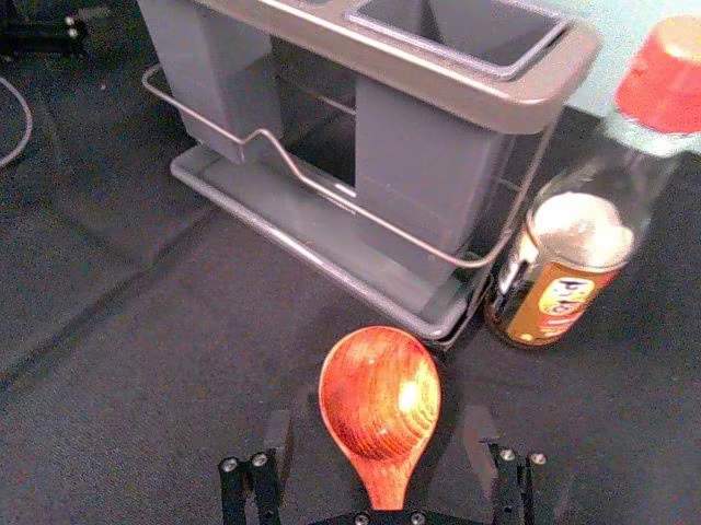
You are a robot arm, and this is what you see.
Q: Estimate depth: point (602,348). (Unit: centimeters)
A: Somewhere near 25.1 cm.
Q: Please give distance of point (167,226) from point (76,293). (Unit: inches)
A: My estimate is 2.8 in.
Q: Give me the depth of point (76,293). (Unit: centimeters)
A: It's 27.5 cm away.
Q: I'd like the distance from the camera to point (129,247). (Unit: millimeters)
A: Approximately 292 mm.
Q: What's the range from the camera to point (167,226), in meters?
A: That's 0.301 m.
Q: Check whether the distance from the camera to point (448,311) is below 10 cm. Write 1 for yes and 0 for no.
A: 0
